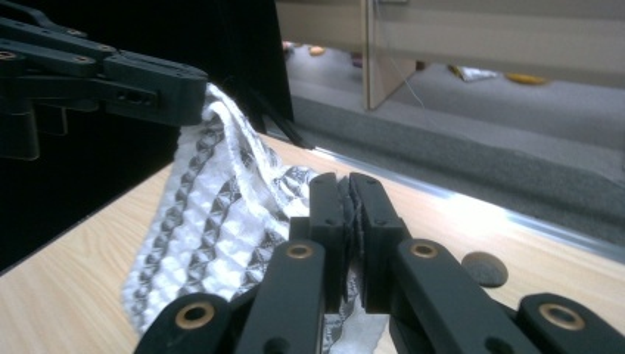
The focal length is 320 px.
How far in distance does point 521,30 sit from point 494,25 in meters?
0.094

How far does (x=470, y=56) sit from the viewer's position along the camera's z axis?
1.357 m

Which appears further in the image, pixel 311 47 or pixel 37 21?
pixel 311 47

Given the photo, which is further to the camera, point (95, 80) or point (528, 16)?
point (528, 16)

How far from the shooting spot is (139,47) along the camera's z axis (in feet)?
3.577

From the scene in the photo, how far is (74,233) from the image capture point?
0.503 m

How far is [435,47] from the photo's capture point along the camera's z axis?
142.6cm

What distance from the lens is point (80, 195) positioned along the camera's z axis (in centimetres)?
102.8

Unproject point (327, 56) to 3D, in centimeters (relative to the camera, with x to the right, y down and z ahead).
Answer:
(12.2, -91.4, 243.6)

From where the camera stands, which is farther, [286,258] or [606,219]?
[606,219]

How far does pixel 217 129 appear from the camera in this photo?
0.159 metres

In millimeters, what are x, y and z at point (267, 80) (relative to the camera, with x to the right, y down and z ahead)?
(-202, -438, 1457)

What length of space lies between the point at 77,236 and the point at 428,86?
187.5 centimetres

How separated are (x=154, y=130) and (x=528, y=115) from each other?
170.0 cm

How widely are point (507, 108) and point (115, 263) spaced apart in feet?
5.972

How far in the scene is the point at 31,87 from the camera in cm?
11.5

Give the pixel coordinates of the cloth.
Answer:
(214,214)

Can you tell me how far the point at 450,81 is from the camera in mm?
1921
